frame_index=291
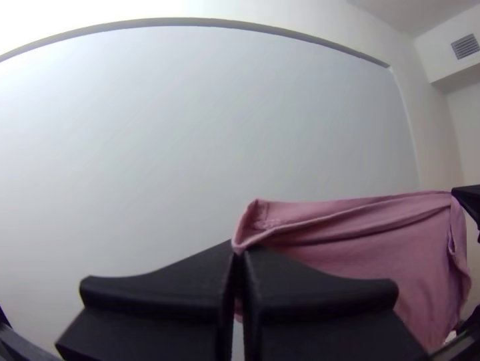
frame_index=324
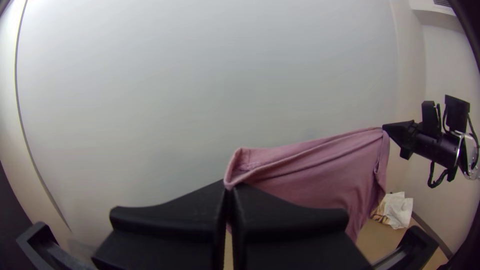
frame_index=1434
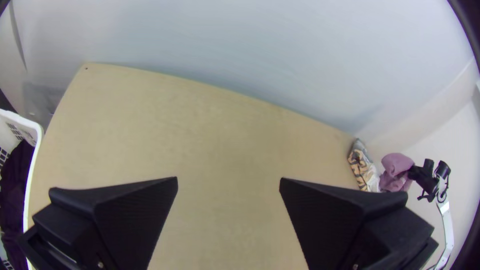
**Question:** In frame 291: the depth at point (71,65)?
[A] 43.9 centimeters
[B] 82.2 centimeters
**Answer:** A

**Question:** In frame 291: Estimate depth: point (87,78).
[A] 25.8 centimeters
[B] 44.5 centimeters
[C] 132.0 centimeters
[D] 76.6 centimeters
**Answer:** B

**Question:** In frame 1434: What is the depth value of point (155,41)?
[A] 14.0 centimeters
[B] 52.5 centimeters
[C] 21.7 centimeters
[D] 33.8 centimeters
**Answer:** D

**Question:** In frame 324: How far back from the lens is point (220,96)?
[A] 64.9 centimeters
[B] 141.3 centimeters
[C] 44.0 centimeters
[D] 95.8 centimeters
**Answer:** C

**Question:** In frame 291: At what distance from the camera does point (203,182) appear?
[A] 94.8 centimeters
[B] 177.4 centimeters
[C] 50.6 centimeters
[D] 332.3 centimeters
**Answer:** C

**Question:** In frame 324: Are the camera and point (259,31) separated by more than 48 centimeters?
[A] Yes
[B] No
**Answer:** B

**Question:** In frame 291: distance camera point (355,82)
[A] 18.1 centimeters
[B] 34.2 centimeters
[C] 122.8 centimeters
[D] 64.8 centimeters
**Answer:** D

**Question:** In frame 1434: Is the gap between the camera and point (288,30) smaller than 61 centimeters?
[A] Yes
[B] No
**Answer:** A

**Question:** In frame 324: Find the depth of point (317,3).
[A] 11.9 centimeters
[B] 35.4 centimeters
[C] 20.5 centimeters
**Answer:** B

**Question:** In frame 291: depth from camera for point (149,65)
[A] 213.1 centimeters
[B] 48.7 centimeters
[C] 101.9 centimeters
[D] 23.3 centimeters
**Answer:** B

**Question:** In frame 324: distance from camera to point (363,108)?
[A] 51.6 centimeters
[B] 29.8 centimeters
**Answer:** A

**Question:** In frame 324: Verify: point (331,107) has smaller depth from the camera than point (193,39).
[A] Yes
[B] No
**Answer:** B

